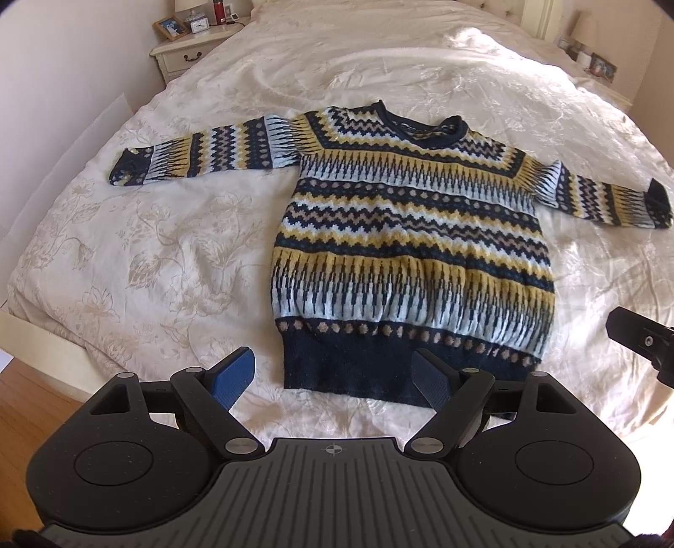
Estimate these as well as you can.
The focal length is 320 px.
In camera coordinates, the small knitted sweater located at x=405, y=237 has a depth of 0.389 m.
In camera coordinates, the cream floral bedspread located at x=127, y=252 has a depth of 0.364 m.
In camera coordinates, point x=526, y=306 has a depth of 0.348 m.
In camera coordinates, point x=572, y=113 has a depth of 0.647 m.
In camera coordinates, point x=259, y=283 has a depth of 0.366 m.
In camera coordinates, point x=368, y=68 has a depth of 0.693 m.
In this photo, of point x=164, y=388 and point x=248, y=322, the one closer to the camera is point x=164, y=388.
